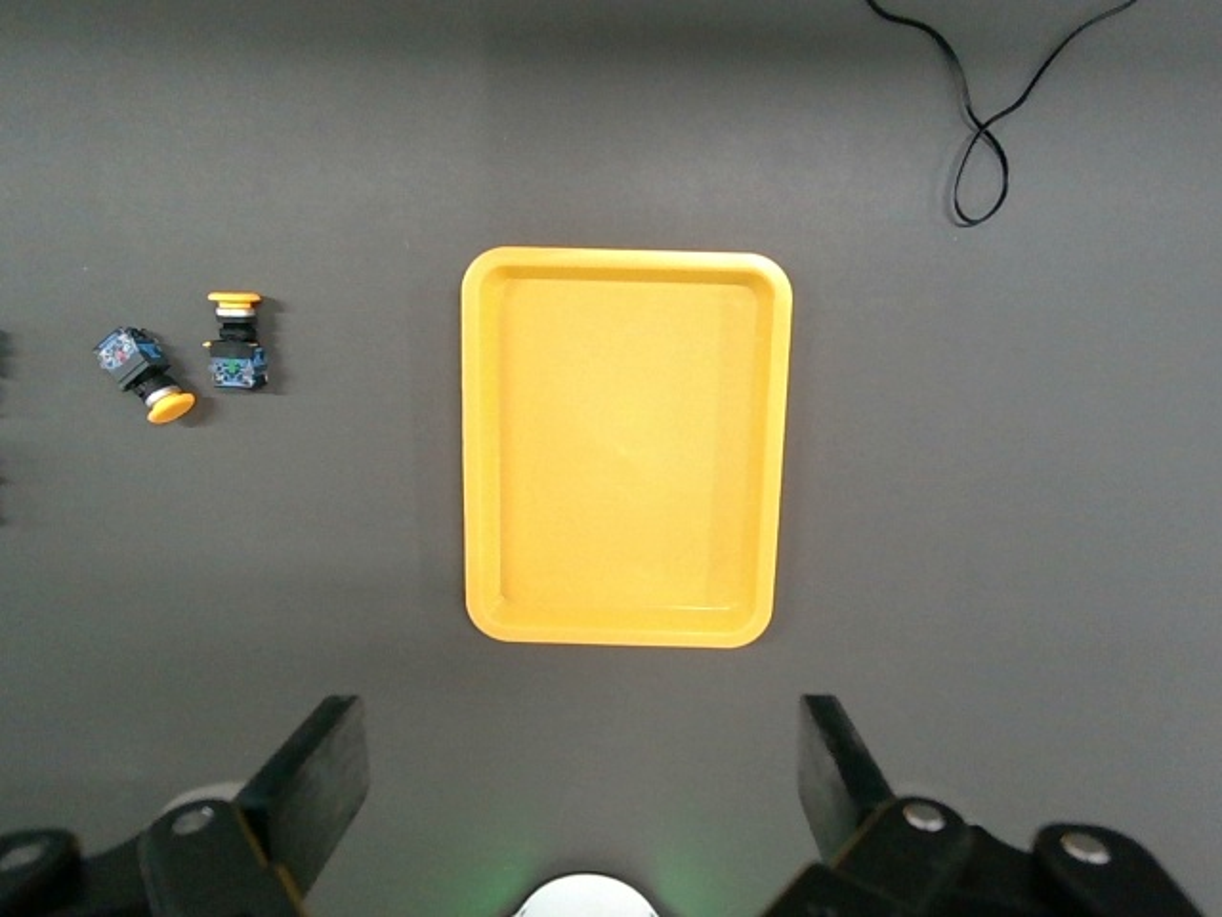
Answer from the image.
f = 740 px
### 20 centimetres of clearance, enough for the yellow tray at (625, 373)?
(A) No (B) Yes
A

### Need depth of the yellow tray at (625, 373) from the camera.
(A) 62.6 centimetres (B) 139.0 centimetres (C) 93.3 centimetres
A

